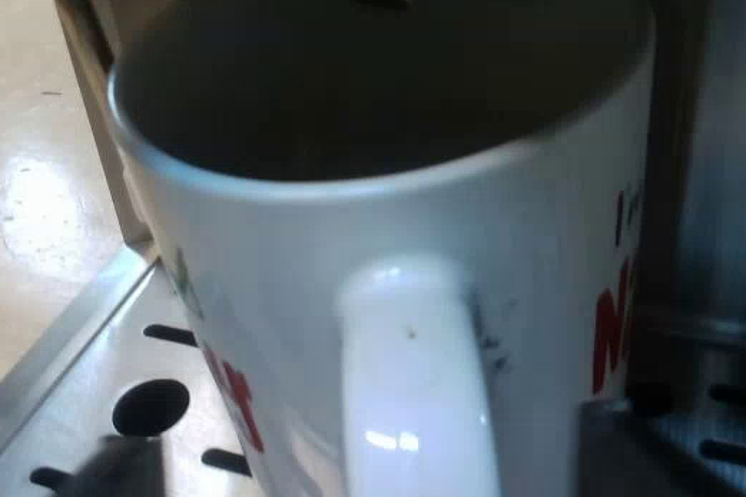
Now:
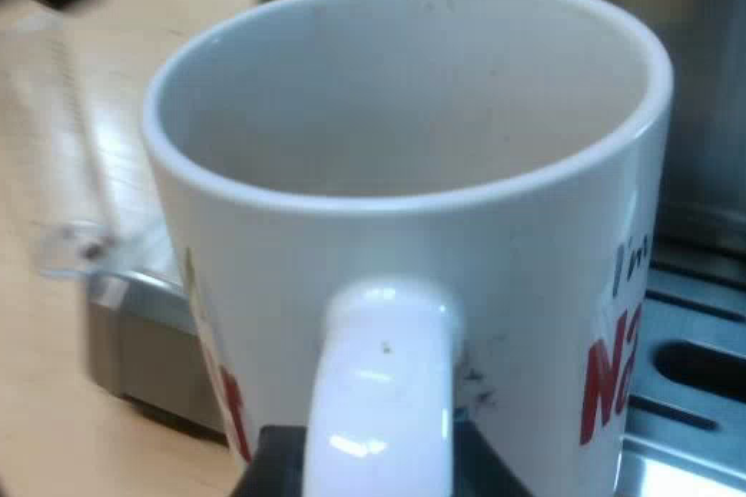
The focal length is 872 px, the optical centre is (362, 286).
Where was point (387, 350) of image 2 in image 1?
moved
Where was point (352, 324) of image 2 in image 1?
moved
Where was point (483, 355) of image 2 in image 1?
moved
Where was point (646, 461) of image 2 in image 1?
out of view
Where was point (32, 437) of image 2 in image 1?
out of view
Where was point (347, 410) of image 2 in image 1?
moved
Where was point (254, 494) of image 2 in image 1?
on the gripper
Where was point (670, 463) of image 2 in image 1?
out of view
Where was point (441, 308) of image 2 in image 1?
moved
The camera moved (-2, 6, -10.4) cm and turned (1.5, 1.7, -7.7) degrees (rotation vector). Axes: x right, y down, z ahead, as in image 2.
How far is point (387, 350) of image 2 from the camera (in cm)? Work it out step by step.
In image 1: it moved, so can't triangulate
Depth ~ 10.2 cm
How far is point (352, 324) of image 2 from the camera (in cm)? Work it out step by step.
In image 1: it moved, so can't triangulate
Depth ~ 10.7 cm
